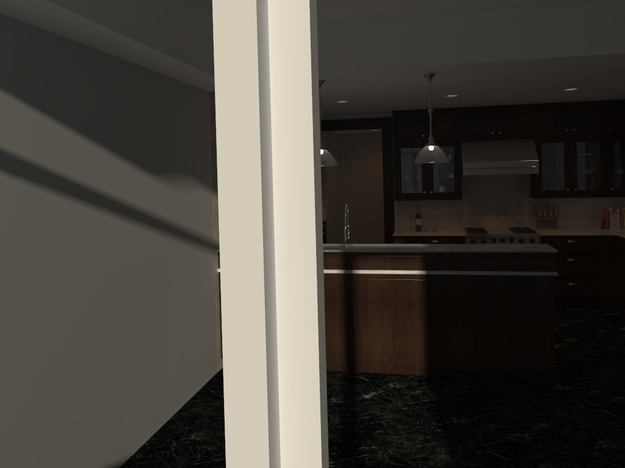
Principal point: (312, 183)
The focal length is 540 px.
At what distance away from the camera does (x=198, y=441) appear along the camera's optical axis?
3534 millimetres

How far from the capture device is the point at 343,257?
4624 mm

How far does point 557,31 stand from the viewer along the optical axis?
13.7ft

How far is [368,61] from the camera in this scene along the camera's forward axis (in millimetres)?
4462

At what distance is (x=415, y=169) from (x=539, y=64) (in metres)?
3.14

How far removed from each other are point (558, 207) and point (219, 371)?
5.03m

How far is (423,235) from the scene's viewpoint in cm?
711

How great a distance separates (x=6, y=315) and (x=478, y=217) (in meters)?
6.36

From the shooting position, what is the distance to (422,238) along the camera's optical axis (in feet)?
23.4

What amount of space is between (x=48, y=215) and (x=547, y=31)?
373cm

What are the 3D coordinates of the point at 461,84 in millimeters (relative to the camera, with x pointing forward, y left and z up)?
(5351, -1476, 982)

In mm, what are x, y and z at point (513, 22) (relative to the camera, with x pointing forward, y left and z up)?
(4229, -1578, 1265)

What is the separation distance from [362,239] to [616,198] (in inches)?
208

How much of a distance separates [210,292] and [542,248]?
2775mm

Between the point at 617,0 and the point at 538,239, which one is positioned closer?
the point at 617,0

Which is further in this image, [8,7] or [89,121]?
[89,121]

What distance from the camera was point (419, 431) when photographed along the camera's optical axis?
360 centimetres

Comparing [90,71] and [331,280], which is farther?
[331,280]

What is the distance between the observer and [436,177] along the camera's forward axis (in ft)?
24.2

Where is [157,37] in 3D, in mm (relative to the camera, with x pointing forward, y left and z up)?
(3188, 919, 863)

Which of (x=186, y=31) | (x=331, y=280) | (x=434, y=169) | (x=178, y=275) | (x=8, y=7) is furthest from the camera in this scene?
(x=434, y=169)

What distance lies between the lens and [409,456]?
10.7 feet

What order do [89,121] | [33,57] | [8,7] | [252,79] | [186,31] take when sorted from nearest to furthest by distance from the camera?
[252,79], [8,7], [33,57], [89,121], [186,31]
